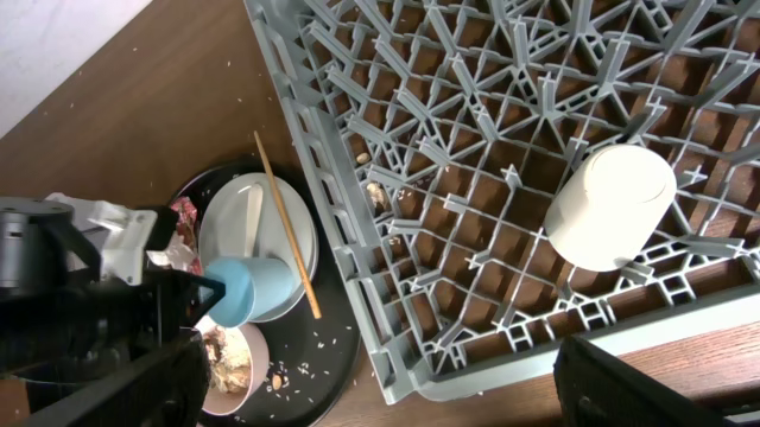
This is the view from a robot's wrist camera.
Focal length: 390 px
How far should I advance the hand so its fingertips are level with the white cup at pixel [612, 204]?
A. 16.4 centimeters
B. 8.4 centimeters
A.
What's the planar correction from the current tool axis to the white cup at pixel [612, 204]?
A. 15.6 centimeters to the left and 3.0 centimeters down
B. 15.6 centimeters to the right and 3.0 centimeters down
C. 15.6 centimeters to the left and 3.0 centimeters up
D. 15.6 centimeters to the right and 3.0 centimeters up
B.
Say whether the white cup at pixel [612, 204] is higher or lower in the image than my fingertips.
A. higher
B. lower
A.
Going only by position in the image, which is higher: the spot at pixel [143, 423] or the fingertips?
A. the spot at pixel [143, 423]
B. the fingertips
B.
